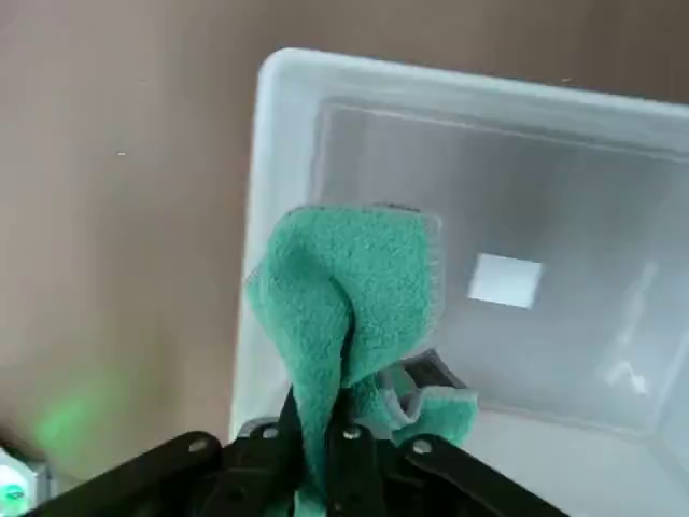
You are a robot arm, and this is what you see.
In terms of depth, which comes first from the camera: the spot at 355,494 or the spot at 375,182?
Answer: the spot at 355,494
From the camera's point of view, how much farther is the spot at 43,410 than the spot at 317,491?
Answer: roughly 11.6 inches
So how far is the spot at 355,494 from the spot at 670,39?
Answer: roughly 12.4 inches
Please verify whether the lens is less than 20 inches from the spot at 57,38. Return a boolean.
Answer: true
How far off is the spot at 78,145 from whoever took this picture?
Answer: roughly 12.4 inches
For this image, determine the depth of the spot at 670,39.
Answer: roughly 9.9 inches
